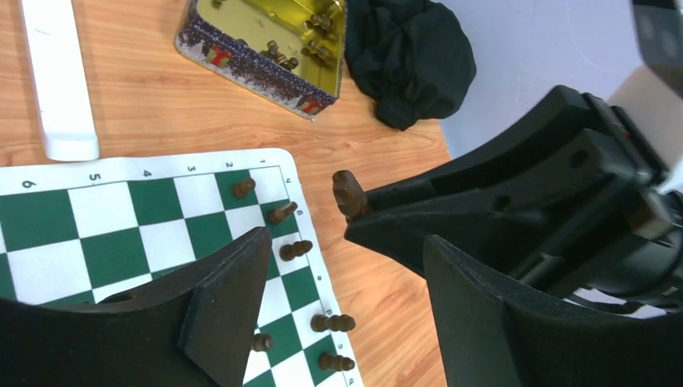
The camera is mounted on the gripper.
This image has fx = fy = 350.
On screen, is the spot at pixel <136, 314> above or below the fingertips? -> Below.
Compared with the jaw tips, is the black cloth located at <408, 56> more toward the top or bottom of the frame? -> Top.
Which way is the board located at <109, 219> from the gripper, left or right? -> Left.
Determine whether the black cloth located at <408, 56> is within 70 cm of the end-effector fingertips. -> yes
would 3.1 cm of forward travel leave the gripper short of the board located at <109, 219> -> yes
